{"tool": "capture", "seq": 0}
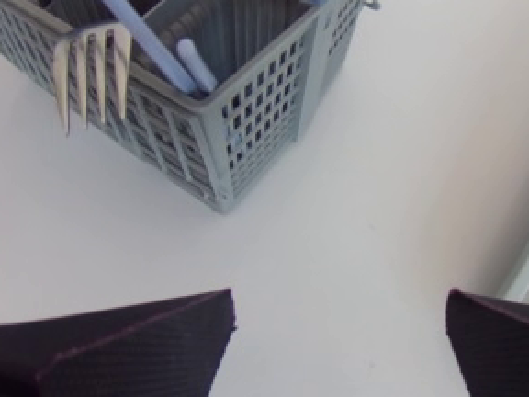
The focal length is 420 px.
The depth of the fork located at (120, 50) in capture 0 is 13.7 cm.
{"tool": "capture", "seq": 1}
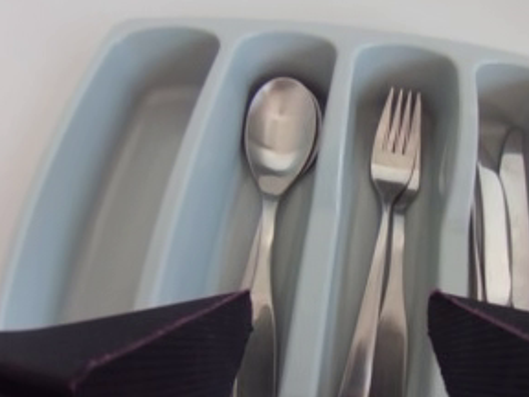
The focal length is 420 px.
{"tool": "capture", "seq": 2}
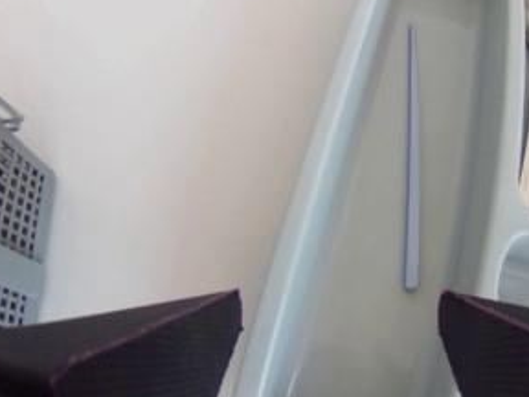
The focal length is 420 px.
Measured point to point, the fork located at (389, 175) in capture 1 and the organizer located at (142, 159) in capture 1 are 15.5 cm apart.
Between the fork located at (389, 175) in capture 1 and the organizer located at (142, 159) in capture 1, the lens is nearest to the fork.
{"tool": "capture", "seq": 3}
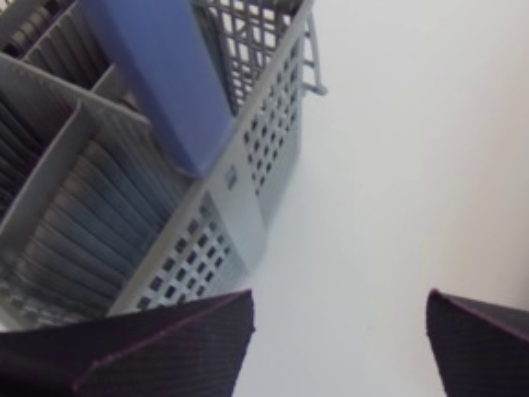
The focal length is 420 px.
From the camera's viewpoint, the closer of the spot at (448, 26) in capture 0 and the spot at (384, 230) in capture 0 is the spot at (384, 230) in capture 0.
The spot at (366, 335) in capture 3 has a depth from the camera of 20.4 cm.
